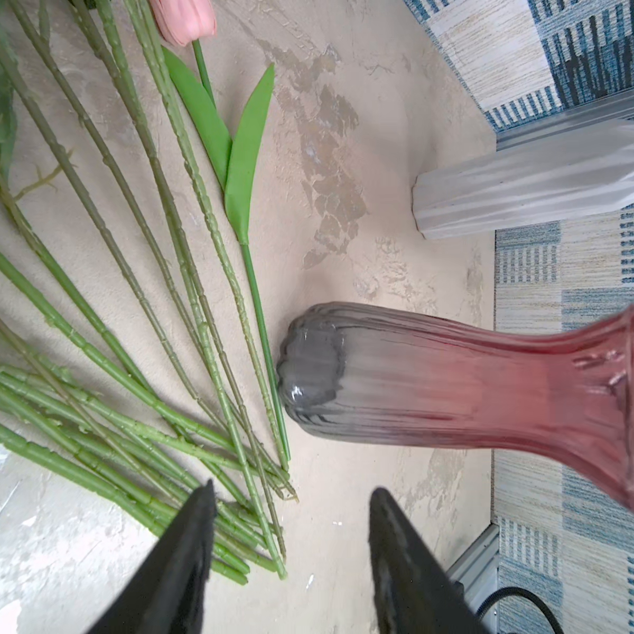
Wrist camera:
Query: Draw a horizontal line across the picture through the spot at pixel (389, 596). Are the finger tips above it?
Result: Yes
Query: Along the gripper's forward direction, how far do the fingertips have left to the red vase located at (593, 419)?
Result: 5.1 centimeters
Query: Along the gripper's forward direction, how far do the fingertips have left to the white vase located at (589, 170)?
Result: 28.4 centimeters
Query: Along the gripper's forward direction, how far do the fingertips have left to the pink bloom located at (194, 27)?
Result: 18.6 centimeters
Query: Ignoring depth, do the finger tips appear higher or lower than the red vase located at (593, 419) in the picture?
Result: Lower
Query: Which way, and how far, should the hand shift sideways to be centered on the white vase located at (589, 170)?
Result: 27.2 centimeters to the right
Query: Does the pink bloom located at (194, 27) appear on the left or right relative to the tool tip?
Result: Left
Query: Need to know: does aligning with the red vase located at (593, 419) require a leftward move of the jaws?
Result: No
